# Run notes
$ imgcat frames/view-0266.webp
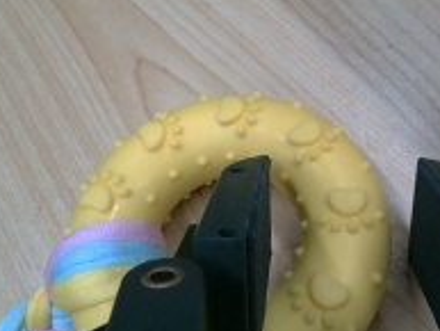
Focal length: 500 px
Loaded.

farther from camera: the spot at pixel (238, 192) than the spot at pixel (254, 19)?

No.

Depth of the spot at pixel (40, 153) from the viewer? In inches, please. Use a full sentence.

The camera sees the spot at pixel (40, 153) at a depth of 5.9 in.

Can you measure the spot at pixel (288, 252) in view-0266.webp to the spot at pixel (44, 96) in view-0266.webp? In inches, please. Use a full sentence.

Measured point to point, the spot at pixel (288, 252) in view-0266.webp and the spot at pixel (44, 96) in view-0266.webp are 3.9 in apart.

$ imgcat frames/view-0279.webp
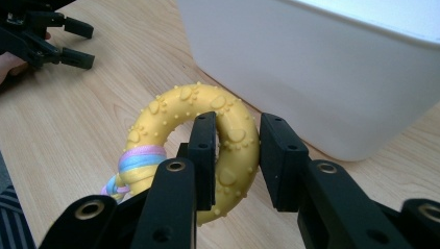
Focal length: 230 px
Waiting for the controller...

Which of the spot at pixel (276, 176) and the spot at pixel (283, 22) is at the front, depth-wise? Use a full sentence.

Between the spot at pixel (276, 176) and the spot at pixel (283, 22), the one that comes first in depth is the spot at pixel (276, 176).

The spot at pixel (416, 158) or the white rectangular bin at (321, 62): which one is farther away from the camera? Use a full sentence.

Of the spot at pixel (416, 158) and the white rectangular bin at (321, 62), the camera is farther from the spot at pixel (416, 158).

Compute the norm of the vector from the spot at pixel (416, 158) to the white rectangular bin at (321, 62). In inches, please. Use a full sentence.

distance from the spot at pixel (416, 158) to the white rectangular bin at (321, 62) is roughly 6.2 in

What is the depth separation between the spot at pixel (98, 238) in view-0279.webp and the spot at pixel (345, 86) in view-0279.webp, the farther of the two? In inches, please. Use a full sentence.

Behind the spot at pixel (98, 238) in view-0279.webp, at a greater camera distance, sits the spot at pixel (345, 86) in view-0279.webp, by 3.9 in.

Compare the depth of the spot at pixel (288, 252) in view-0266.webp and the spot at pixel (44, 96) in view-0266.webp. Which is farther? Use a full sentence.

Between the spot at pixel (288, 252) in view-0266.webp and the spot at pixel (44, 96) in view-0266.webp, the object deeper in the scene is the spot at pixel (44, 96) in view-0266.webp.

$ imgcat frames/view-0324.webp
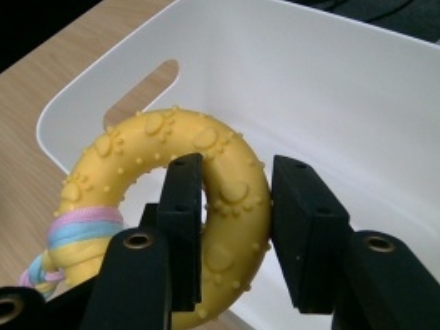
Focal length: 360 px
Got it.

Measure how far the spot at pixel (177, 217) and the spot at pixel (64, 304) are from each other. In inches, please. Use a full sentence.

The actual distance between the spot at pixel (177, 217) and the spot at pixel (64, 304) is close to 1.0 in.

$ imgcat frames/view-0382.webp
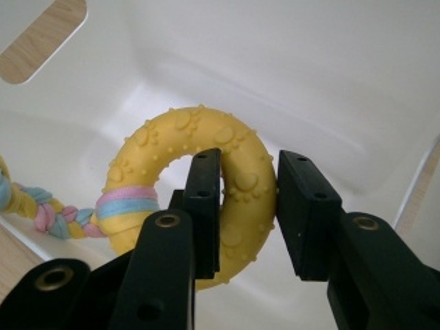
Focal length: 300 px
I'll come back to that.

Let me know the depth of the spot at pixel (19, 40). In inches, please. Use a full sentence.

The spot at pixel (19, 40) has a depth from the camera of 14.7 in.

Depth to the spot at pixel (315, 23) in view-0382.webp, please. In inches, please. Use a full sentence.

The depth of the spot at pixel (315, 23) in view-0382.webp is 7.2 in.

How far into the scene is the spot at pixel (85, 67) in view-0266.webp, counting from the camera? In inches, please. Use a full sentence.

The distance between the lens and the spot at pixel (85, 67) in view-0266.webp is 6.4 in.

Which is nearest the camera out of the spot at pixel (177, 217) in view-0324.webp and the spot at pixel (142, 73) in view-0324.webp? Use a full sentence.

Between the spot at pixel (177, 217) in view-0324.webp and the spot at pixel (142, 73) in view-0324.webp, the lens is nearest to the spot at pixel (177, 217) in view-0324.webp.

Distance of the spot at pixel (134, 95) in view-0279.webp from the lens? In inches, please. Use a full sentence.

The spot at pixel (134, 95) in view-0279.webp has a depth from the camera of 12.0 in.

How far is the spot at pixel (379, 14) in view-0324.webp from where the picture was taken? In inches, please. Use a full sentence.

By my estimate, the spot at pixel (379, 14) in view-0324.webp is 56.8 in from the camera.

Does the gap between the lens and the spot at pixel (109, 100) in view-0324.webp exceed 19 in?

No.

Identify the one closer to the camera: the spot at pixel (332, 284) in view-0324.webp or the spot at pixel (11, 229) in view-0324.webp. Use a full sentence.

Of the two, the spot at pixel (332, 284) in view-0324.webp and the spot at pixel (11, 229) in view-0324.webp, the one nearest the camera is the spot at pixel (332, 284) in view-0324.webp.

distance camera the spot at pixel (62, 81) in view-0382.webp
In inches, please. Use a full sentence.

The spot at pixel (62, 81) in view-0382.webp has a depth from the camera of 9.3 in.

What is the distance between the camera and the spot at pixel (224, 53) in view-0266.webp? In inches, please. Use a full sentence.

From the lens, the spot at pixel (224, 53) in view-0266.webp is about 5.8 in away.

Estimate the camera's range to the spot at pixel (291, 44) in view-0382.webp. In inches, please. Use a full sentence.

From where the picture was taken, the spot at pixel (291, 44) in view-0382.webp is about 8.2 in away.

